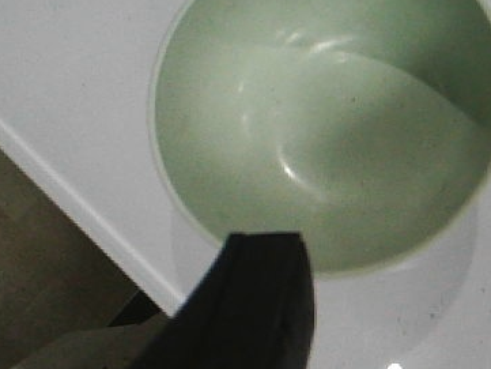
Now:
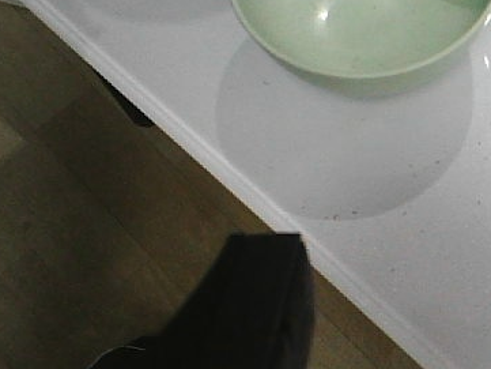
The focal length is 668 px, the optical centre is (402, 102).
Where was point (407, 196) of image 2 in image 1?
[394, 356]
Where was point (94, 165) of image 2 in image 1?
hidden
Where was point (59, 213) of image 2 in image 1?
hidden
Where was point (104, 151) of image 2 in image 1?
hidden
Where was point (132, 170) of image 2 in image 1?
hidden
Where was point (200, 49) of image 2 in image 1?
[142, 155]
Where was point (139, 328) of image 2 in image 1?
hidden
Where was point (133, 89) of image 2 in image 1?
[70, 208]
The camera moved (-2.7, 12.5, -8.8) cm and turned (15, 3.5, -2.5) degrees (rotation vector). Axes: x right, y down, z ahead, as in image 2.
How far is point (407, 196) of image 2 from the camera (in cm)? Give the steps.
Same point in image 1: (394, 356)
Lens distortion: small
Corrected for the turn = (394, 356) rotated by (-15, -3.5, 2.5) degrees = (331, 584)
Parallax in y = 584 - 196 = 388 px
Pixels from centre = 584 - 102 = 482 px
Depth = (focal length · move down - pixels from centre · move ahead) / parallax = (668 · 12.5 - 482 · (-8.8)) / 388 = (8350 - (-4241.6)) / 388 = 12591.6 / 388 = 32.5 cm
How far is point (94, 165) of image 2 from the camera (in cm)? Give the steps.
Same point in image 1: hidden, so can't triangulate
Depth ≈ 117.7 cm
